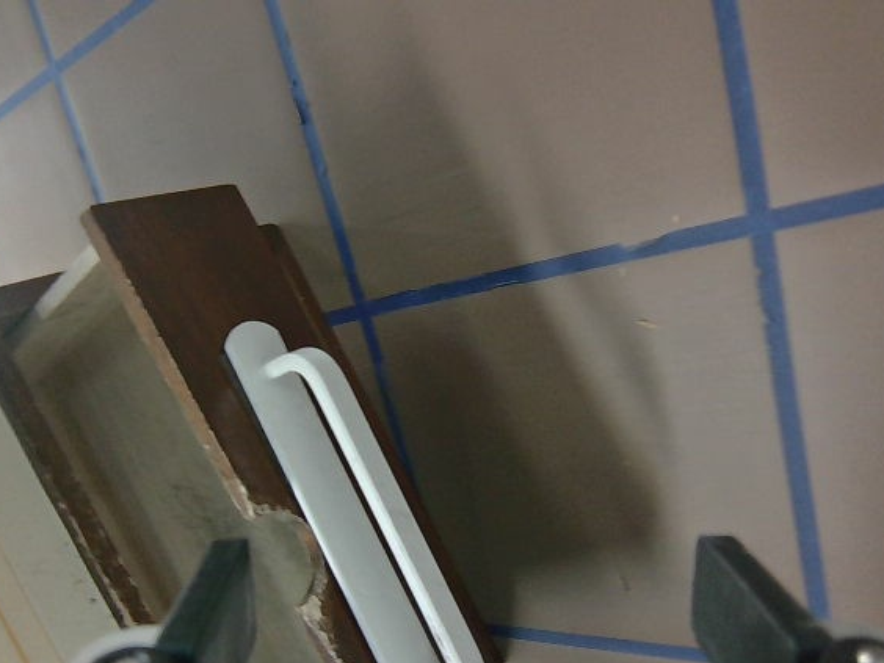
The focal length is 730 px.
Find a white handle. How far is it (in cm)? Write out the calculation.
Location: (268, 369)
Opposite edges: (323, 549), (408, 508)
Size in pixels = √((408 − 323)² + (549 − 508)²) = 94 px
Actual size ≈ 3.9 cm
Distance = focal length × actual size ÷ size in pixels = 730 × 3.9 ÷ 94 = 30.3 cm
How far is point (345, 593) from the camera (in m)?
0.296
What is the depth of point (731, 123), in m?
0.312
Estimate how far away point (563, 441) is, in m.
0.415
